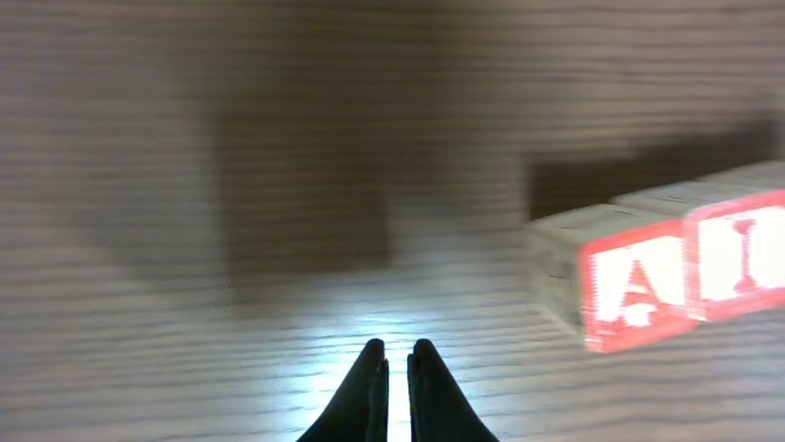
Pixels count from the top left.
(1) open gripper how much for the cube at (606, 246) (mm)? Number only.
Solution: 40
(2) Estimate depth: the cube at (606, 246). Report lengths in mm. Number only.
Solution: 96
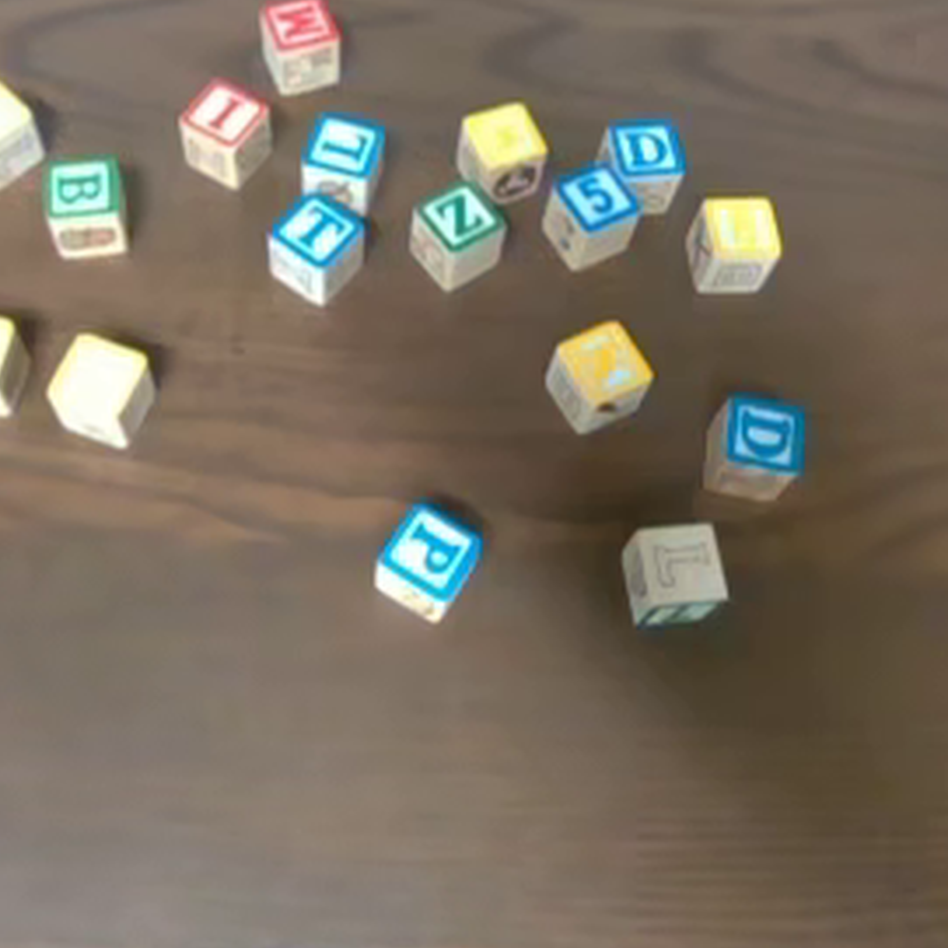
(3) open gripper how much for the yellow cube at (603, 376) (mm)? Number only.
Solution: 40
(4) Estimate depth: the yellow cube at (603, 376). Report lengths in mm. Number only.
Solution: 461
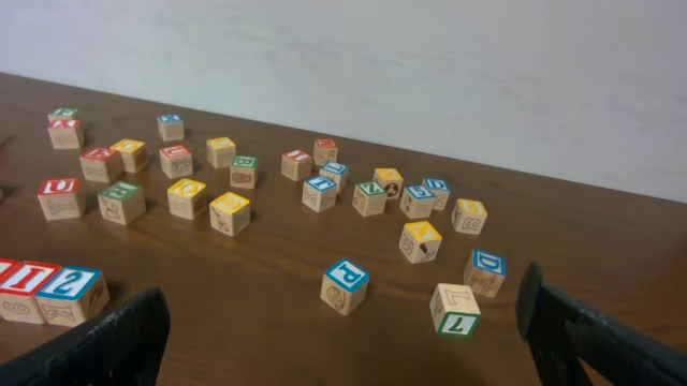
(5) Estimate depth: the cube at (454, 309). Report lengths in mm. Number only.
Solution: 280
